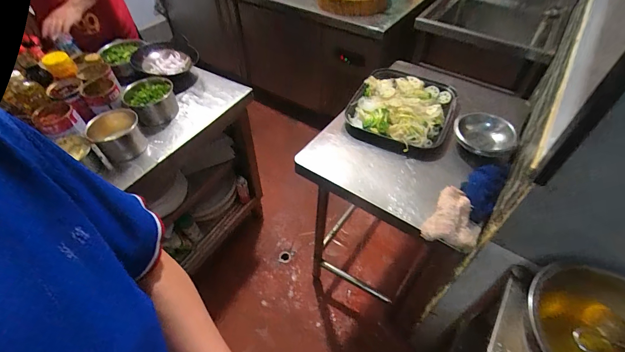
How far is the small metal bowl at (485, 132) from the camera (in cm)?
89.8
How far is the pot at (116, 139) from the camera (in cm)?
97.6
